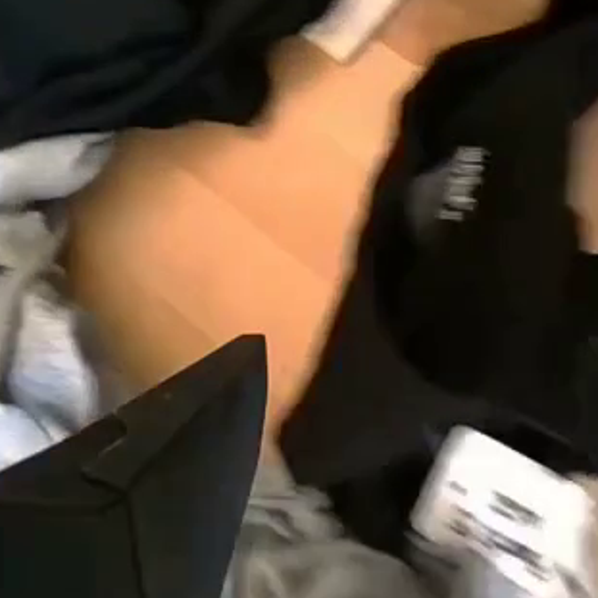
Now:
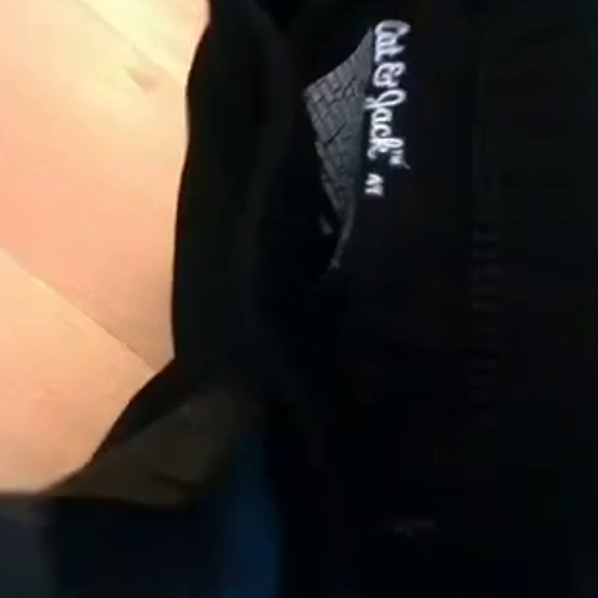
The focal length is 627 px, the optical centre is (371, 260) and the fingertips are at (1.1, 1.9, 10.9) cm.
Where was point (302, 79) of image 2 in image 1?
[418, 170]
